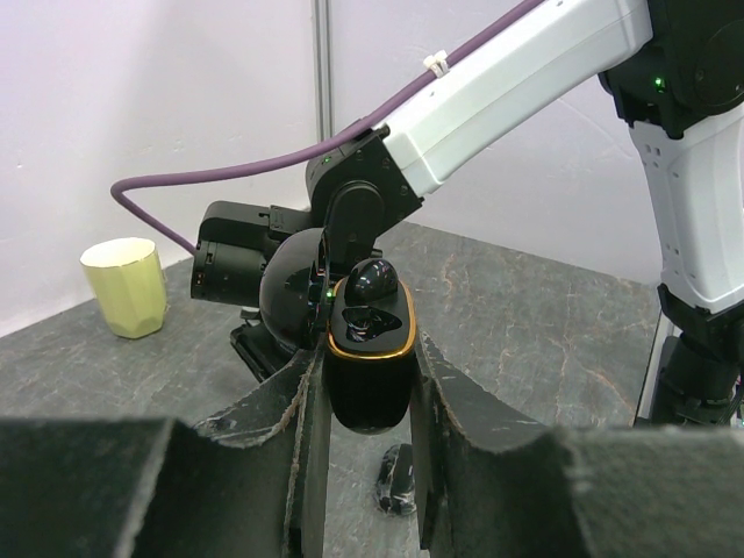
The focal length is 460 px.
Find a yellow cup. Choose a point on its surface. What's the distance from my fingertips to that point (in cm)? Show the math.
Where the fingertips would meet: at (373, 338), depth ≈ 14.9 cm
Yellow cup: at (122, 266), depth ≈ 52.4 cm
Ahead = object depth − fingertip depth = 52.4 − 14.9 = 37.5 cm
Right of the fingertips ≈ -29.5 cm
Down from the fingertips ≈ -3.5 cm
Straight-line distance = √(ahead² + right² + down²) = √(37.5² + (-29.5)² + (-3.5)²) = 47.8 cm
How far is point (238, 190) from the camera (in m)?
0.885
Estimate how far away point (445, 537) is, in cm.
7.3
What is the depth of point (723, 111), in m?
0.300
